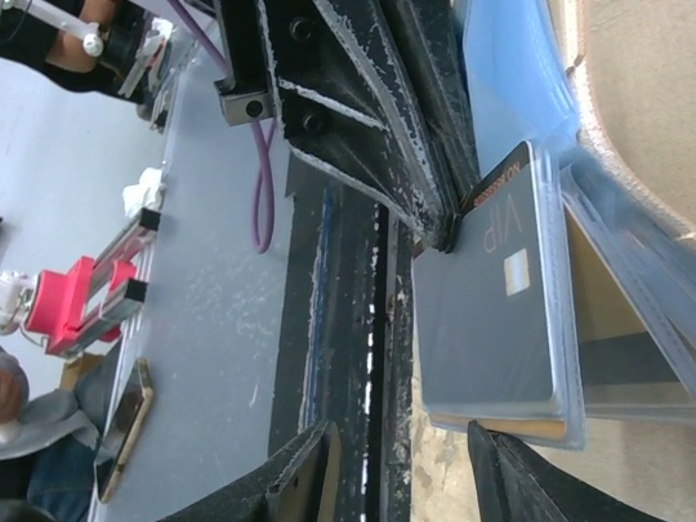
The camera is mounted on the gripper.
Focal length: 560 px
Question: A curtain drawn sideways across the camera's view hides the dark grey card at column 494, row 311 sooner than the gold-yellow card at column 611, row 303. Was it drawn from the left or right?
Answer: left

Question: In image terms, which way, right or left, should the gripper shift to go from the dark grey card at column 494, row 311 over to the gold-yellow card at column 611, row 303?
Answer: right

